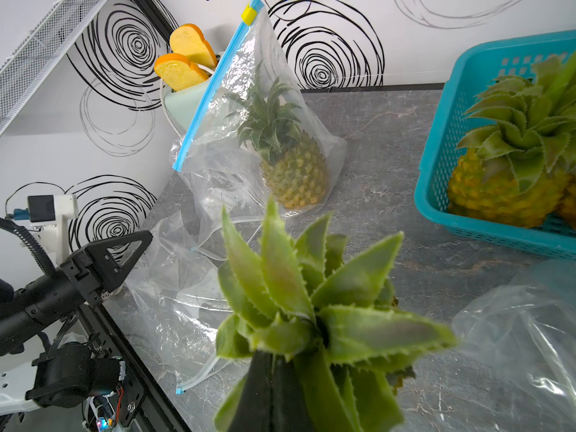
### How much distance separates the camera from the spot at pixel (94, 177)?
around 636 mm

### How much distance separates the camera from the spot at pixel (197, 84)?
around 550 mm

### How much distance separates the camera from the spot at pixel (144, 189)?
around 752 mm

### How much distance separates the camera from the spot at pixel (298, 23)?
around 528 mm

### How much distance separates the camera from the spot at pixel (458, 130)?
around 368 mm

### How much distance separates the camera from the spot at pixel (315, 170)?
around 402 mm

